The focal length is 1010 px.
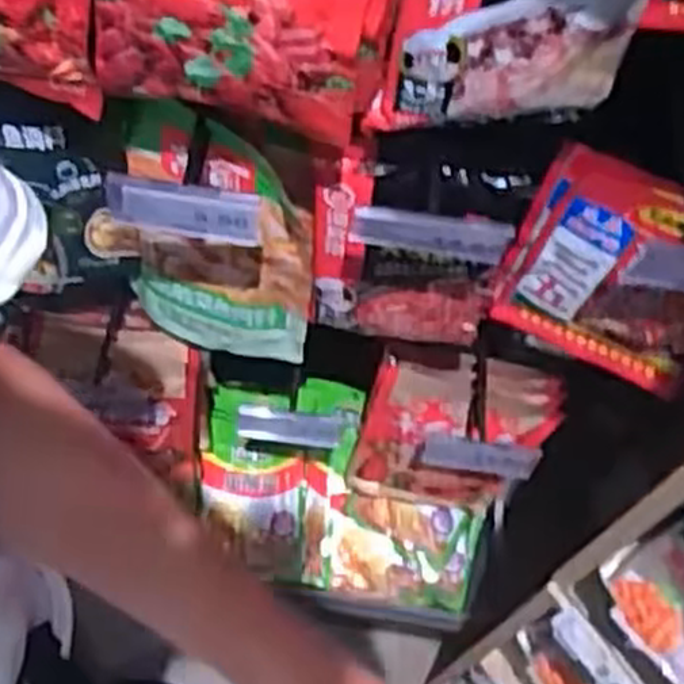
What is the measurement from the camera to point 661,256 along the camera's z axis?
66.4cm

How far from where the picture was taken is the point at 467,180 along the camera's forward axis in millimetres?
747

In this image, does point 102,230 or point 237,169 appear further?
point 102,230

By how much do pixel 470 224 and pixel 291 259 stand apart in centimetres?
20.1

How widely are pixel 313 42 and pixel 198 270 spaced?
33.9 centimetres

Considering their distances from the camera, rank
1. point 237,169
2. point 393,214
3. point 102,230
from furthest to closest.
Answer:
point 102,230 > point 237,169 > point 393,214

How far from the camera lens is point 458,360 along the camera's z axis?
1046 mm

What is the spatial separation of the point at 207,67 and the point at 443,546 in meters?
0.90

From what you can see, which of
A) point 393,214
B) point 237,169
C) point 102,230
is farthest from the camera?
point 102,230

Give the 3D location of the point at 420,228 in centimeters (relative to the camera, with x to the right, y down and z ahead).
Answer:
(4.8, -7.3, 65.0)

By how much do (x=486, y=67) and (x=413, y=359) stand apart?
0.52 meters

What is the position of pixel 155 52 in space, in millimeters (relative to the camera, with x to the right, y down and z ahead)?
(-111, -173, 582)

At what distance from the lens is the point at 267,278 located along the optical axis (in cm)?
84.0

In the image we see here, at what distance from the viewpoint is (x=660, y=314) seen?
809 millimetres

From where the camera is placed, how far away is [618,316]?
0.84 metres

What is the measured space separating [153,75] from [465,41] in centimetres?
18.6

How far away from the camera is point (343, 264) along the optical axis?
81.7 centimetres

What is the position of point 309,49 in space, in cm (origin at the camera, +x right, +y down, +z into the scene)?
(-1.9, -16.5, 56.1)

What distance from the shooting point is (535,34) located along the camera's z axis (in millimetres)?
564

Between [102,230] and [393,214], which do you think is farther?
[102,230]

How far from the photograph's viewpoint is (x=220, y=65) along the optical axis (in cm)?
58.0

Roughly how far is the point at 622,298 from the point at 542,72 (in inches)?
11.01
